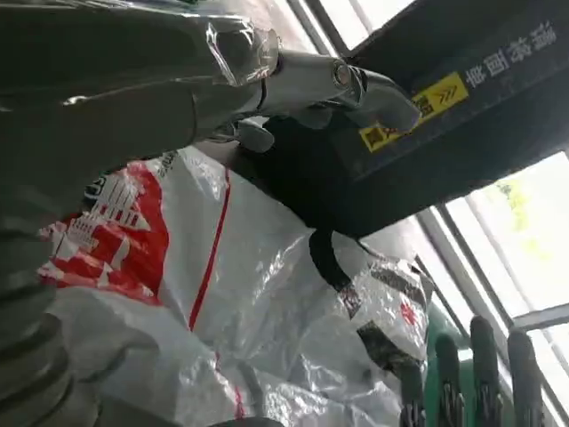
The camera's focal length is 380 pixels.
### If you measured from the camera, would point (456, 164) or point (556, 38) be closer?
point (556, 38)

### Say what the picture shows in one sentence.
A robotic hand is held over white plastic packages beside a dark panel, with bright windows behind.

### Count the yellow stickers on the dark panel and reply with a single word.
One

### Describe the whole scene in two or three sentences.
A dark robotic arm and hand reach in from the left over shiny white plastic packages, one with a large red printed patch and others with black markings. Above them is a dark panel with a yellow sticker and pale writing, and bright windows run along the right side. More dark, finger-like parts stick up at the lower right, near something green.

### What depth does the camera see the spot at (476, 98) at? Report lengths in millimeters. No need to be exact. Digits only.
264

